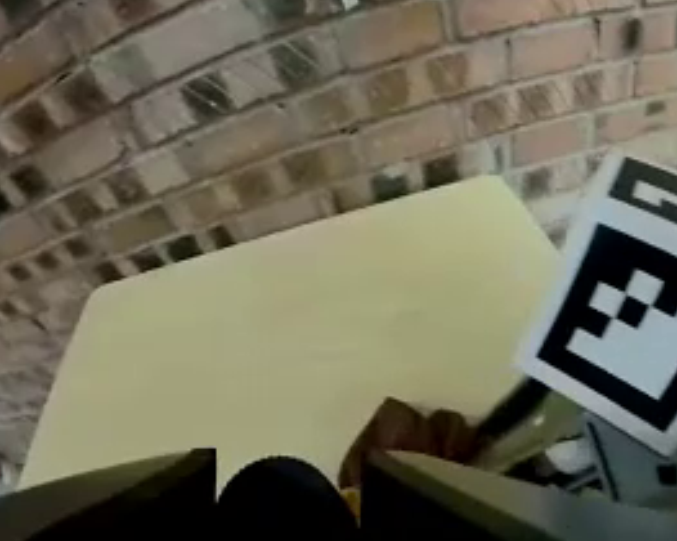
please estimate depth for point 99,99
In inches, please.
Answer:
13.8 inches.
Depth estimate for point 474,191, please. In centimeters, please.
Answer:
46.6 centimeters.
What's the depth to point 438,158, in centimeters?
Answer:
47.1 centimeters.
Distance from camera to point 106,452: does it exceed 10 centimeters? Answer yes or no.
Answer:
Yes.
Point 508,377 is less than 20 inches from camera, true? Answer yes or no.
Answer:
Yes.
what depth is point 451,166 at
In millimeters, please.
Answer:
482 millimeters.
